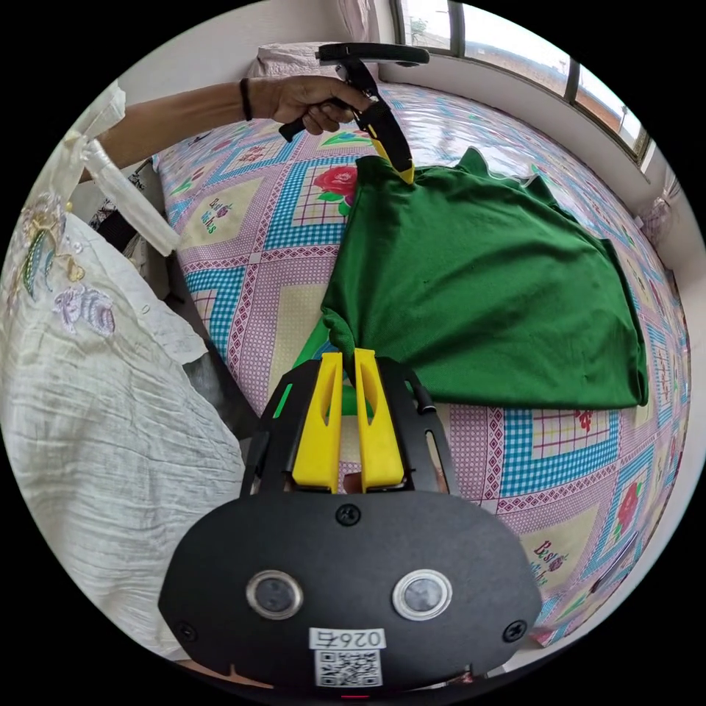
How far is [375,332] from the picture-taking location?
17.1cm

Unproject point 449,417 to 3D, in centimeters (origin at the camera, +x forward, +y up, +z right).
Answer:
(17.0, -5.5, 8.6)

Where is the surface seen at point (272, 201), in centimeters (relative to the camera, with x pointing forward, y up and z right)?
(24.1, 23.1, -12.2)

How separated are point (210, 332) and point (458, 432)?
285 millimetres

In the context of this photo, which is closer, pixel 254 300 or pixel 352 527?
pixel 352 527

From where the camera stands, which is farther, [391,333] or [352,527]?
[391,333]

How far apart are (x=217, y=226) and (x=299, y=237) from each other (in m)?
0.171

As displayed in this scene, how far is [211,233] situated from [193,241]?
40 millimetres

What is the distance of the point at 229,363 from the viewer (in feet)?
0.646

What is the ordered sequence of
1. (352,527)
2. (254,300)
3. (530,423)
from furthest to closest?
(254,300) → (530,423) → (352,527)

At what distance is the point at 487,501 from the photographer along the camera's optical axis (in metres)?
0.149

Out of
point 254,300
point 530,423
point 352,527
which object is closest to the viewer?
point 352,527

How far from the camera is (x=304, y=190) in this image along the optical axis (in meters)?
0.239

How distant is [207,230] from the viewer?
0.819 feet

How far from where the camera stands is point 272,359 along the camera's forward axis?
0.633 ft

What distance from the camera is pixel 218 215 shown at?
255 mm

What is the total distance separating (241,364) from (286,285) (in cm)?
9.5

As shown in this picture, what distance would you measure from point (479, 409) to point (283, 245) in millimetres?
276

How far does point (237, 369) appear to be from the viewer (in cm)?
19.4

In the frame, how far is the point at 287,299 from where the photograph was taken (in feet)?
0.668

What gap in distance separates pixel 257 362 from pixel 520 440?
276 mm

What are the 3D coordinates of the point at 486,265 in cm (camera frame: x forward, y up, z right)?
(17.9, 9.6, 13.9)

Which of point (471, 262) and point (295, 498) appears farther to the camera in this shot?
point (471, 262)
